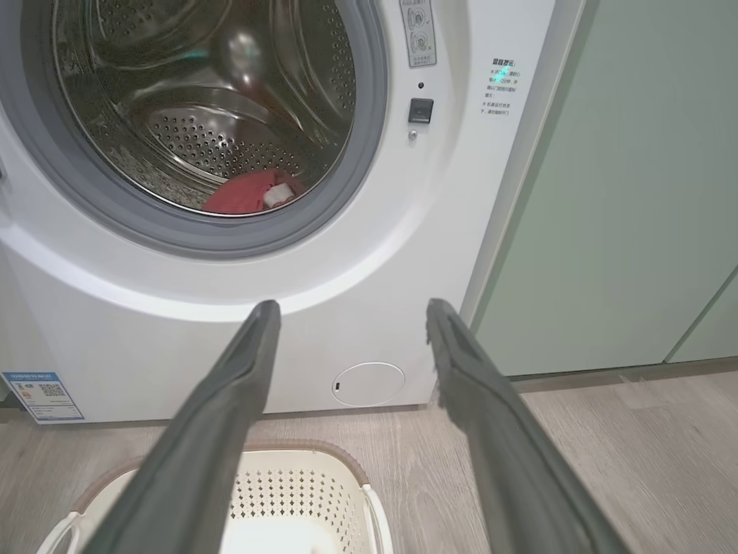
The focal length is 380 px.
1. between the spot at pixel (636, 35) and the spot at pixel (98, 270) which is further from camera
spot at pixel (98, 270)
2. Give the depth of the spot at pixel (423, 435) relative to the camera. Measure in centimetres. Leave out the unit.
61.4
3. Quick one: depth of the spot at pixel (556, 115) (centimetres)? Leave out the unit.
36.0
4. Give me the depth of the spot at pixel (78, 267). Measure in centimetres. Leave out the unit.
39.3
